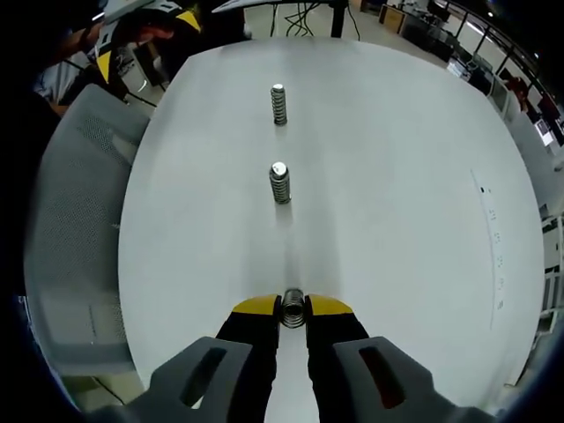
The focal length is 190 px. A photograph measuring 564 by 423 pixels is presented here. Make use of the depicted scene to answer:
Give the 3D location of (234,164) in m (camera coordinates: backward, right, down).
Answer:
(-0.202, -0.062, -0.059)

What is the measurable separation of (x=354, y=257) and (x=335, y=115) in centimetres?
18.5

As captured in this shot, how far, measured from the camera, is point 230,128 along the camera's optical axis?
0.220 m

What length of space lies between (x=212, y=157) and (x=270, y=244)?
0.128 metres

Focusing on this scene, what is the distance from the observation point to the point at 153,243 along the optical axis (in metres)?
0.177

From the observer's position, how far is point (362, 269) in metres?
0.167

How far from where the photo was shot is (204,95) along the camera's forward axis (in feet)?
0.812

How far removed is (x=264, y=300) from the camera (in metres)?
0.104

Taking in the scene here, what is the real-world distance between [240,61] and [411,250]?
1.468 feet

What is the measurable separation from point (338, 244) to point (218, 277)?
0.122 m

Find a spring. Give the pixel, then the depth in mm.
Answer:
[293, 304], 109 mm

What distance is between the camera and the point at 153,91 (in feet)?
4.680

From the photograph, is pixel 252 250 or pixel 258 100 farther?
pixel 258 100

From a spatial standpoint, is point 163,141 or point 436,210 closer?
point 436,210

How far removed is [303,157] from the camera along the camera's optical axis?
0.666 feet

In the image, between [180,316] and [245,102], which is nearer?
[180,316]

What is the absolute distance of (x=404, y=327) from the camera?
0.146m

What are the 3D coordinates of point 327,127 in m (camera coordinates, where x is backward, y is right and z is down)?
(-0.216, 0.049, -0.113)
